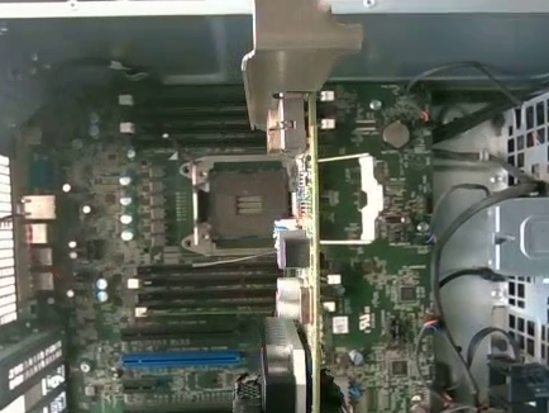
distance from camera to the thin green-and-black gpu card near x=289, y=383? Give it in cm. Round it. 12 cm
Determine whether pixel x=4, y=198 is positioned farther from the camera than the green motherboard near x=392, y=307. nope
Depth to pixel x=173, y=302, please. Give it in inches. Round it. 15 in
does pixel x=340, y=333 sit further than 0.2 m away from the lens yep
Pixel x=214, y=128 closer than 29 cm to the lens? nope
